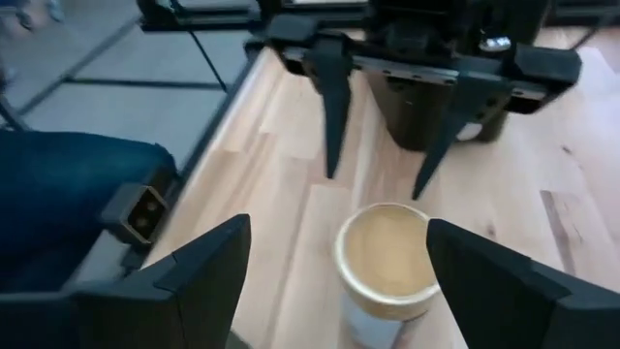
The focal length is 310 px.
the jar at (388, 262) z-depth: 16.0 cm
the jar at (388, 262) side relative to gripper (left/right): right
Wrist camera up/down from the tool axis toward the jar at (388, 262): down
